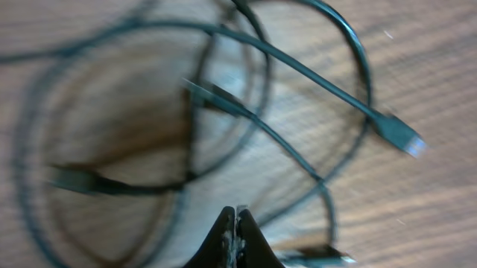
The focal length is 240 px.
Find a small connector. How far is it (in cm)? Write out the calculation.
Location: (395, 131)
Edges: (391, 143), (405, 124)
Size in the image = sqrt((405 - 391)**2 + (143 - 124)**2) = 24 px
Real size ~ 1.4 cm
Depth = focal length * real size / size in the image = 240 * 1.4 / 24 = 14.0 cm
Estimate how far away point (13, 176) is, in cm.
12.1
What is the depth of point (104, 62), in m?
0.123
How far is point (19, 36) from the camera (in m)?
0.116
